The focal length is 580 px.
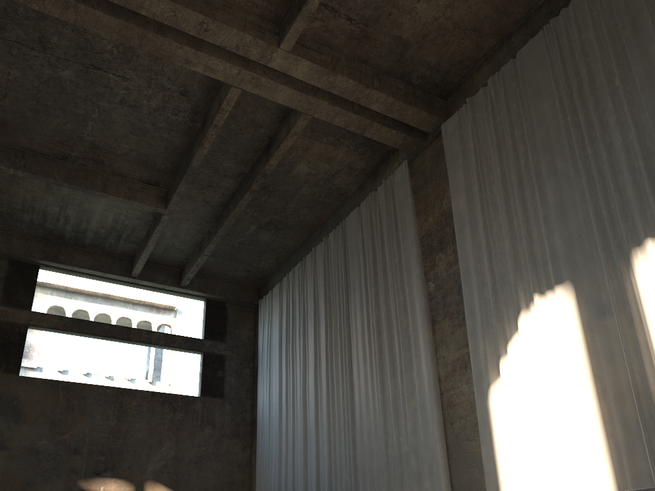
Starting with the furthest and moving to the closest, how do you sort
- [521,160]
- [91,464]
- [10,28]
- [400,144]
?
[91,464]
[400,144]
[10,28]
[521,160]

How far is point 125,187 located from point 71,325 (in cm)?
453

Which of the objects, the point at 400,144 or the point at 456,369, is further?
the point at 400,144

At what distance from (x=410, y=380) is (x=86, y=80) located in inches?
321

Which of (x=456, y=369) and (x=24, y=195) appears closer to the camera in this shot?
(x=456, y=369)

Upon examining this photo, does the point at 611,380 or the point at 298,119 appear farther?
the point at 298,119

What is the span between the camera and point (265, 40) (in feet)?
32.8

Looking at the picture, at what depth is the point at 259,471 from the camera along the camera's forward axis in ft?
49.4

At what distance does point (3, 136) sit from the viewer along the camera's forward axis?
40.9 feet

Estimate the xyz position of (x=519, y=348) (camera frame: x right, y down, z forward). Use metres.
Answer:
(2.81, 1.51, 8.37)

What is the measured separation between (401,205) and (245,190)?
3.72 metres

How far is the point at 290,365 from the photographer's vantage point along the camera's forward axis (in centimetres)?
1495

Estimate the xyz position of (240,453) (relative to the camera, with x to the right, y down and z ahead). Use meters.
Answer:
(-2.51, 5.95, 16.10)

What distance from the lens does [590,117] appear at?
27.5 feet

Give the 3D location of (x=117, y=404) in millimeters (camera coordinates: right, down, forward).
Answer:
(-5616, 4216, 15087)

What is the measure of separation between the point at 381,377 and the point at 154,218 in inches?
295

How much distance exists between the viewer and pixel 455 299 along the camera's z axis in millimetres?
10085

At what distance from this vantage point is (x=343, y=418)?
12.0 m

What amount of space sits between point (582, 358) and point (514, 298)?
5.05 ft

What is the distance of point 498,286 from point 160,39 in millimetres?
6674

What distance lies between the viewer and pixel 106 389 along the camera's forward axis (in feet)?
49.7

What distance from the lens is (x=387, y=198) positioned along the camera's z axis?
12594 millimetres

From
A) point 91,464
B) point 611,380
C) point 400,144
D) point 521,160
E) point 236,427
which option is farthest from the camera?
point 236,427
